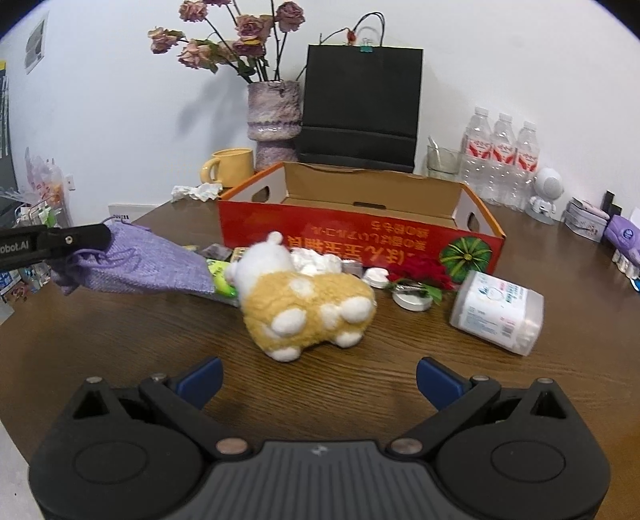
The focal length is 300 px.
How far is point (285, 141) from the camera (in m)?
0.639
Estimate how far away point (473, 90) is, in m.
0.513
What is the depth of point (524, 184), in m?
0.554
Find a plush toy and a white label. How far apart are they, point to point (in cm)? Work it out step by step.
Plush toy: pixel (292, 311), depth ≈ 20.6 cm
White label: pixel (494, 307), depth ≈ 22.3 cm
Difference across the image ≈ 16.8 cm
Depth difference = 22.3 - 20.6 = 1.7 cm
Straight-line distance = √(difference across the image² + depth difference²) = √(16.8² + 1.7²) = 16.9 cm
